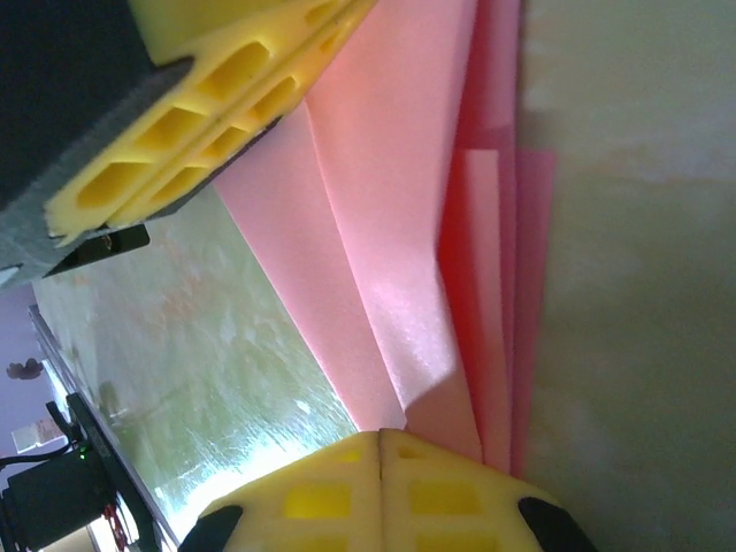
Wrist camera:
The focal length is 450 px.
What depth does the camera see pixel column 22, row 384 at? 60.2 cm
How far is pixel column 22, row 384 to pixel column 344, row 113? 72.4 cm
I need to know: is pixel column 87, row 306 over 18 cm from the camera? yes
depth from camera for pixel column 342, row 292 9.5 cm
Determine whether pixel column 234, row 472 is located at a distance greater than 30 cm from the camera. no
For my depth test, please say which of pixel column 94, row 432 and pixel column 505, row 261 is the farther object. pixel column 94, row 432
